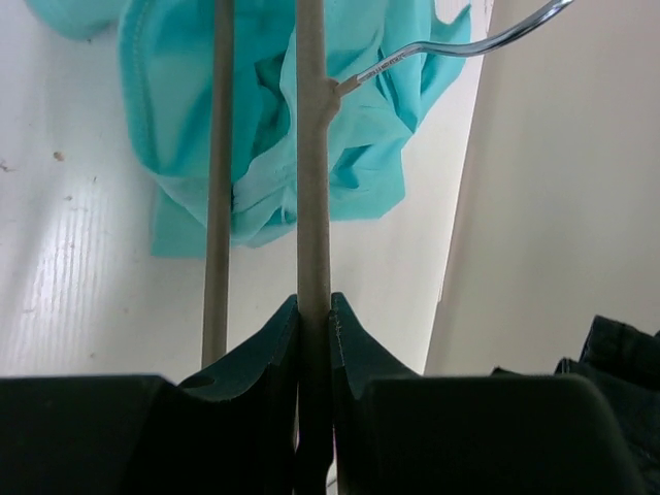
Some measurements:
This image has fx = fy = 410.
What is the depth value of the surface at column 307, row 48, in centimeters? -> 13.4
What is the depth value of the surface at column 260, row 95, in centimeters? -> 24.0
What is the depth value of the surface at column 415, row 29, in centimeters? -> 32.3
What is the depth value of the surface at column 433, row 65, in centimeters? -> 35.5
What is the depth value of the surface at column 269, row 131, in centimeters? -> 24.4
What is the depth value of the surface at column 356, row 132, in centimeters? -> 34.0
